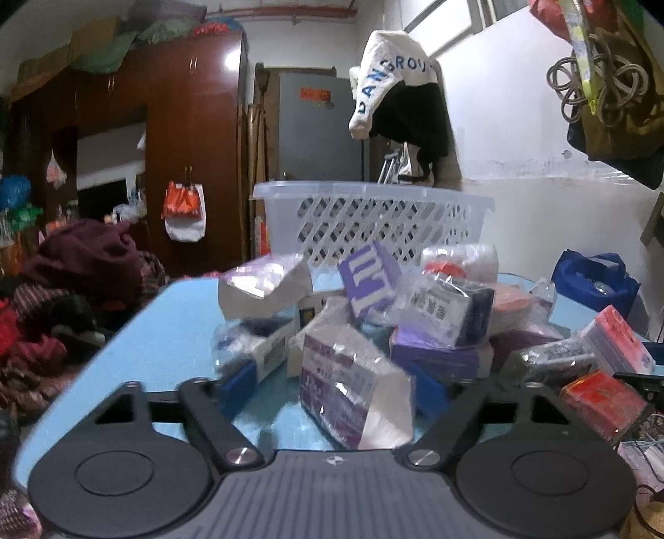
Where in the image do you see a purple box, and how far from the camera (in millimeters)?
[440,359], 145 millimeters

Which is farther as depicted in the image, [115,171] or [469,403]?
[115,171]

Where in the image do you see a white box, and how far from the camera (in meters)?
(261, 349), 0.183 meters

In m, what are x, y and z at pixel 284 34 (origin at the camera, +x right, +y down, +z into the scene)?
(-0.477, -2.650, 2.284)

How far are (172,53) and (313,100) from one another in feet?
4.477

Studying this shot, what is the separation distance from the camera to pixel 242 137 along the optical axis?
7.405 feet

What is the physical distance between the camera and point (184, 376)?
198mm

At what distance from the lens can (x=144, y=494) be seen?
0.149ft

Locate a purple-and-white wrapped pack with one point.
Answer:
(353, 388)

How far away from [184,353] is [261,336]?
90mm

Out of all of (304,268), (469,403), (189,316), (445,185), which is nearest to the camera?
(469,403)

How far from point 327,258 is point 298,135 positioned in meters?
2.561

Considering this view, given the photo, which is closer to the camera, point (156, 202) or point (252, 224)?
point (156, 202)

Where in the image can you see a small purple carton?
(369,282)

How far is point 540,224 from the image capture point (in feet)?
2.677

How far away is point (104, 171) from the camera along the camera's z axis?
7.668 ft

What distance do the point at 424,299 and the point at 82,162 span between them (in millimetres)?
3666

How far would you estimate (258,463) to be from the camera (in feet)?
0.201

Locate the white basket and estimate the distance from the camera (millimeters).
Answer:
[374, 216], 313 millimeters

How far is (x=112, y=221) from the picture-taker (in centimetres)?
213.1

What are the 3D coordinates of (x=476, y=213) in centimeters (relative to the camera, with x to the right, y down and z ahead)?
(16.9, -9.6, 32.5)

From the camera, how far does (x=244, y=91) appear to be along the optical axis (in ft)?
7.430
